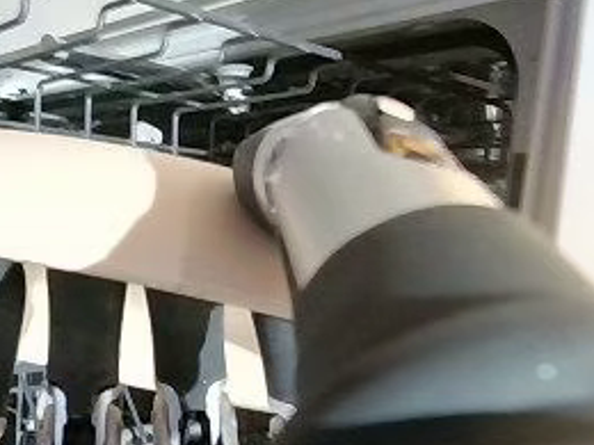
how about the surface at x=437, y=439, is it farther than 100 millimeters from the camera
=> No
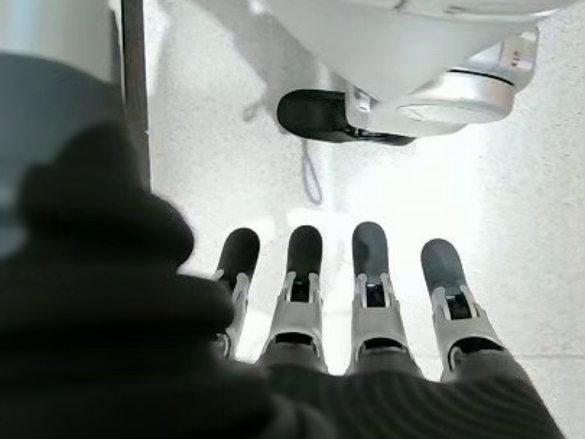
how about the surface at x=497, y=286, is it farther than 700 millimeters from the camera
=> No
